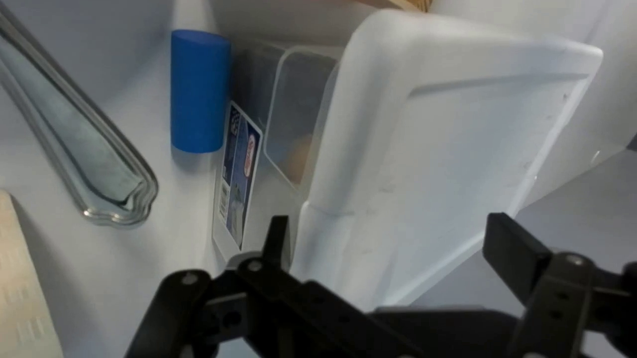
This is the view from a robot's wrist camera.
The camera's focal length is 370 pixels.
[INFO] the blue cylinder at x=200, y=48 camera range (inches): 7.3
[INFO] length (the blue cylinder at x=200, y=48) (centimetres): 6.7
